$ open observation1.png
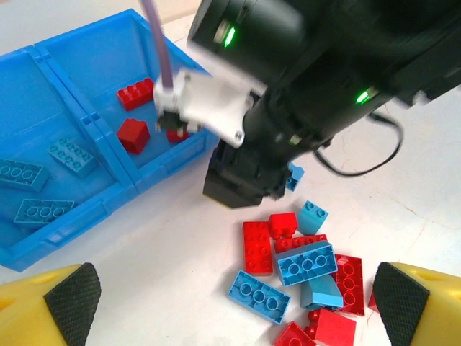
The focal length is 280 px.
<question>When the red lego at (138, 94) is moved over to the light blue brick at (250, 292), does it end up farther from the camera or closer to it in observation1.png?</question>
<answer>closer</answer>
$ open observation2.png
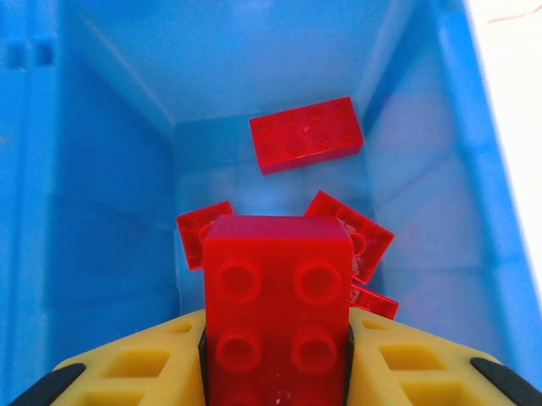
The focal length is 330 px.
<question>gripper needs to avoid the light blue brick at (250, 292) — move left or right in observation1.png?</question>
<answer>left</answer>
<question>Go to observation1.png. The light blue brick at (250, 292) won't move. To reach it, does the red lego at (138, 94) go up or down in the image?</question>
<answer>down</answer>
